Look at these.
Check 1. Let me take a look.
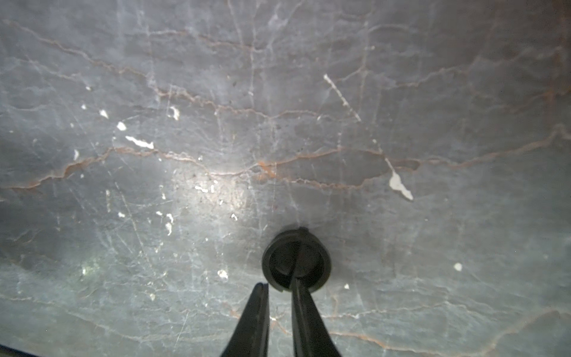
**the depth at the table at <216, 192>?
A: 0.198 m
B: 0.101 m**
B

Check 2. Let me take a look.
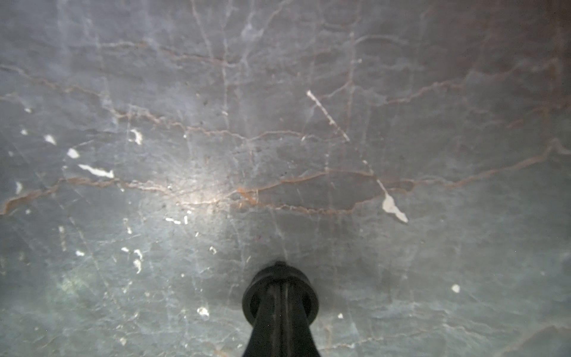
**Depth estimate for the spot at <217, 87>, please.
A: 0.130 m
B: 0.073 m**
B

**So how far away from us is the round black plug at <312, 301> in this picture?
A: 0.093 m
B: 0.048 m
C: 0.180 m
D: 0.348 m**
A

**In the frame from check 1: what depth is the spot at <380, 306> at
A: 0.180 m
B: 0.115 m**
B

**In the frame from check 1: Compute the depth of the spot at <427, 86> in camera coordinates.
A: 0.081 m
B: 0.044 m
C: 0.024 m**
A

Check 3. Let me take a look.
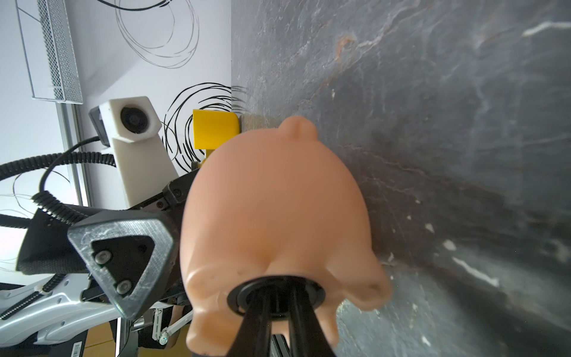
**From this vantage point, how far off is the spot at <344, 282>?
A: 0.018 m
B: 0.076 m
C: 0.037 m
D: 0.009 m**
B

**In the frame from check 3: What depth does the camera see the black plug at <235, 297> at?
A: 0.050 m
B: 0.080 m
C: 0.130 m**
B

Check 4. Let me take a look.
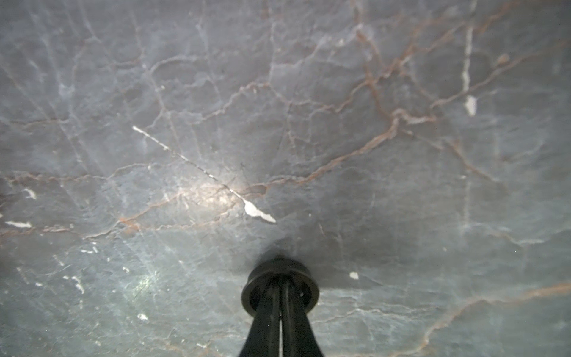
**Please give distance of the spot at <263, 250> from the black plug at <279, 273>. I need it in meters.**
0.013 m

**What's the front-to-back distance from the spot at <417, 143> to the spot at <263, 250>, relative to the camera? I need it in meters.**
0.023 m

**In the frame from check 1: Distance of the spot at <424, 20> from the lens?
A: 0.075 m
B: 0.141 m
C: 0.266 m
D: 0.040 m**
A

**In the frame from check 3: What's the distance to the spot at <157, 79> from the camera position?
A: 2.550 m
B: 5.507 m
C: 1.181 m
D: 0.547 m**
D

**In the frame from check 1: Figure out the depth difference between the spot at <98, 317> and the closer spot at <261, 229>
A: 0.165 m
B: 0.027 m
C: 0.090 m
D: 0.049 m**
B

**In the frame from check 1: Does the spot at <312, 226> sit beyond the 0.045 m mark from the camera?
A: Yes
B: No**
A

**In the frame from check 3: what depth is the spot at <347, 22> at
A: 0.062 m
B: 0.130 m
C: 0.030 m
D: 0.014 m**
B

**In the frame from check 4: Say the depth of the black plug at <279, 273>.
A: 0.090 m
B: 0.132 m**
A

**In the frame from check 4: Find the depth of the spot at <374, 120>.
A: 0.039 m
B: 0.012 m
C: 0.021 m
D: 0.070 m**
D

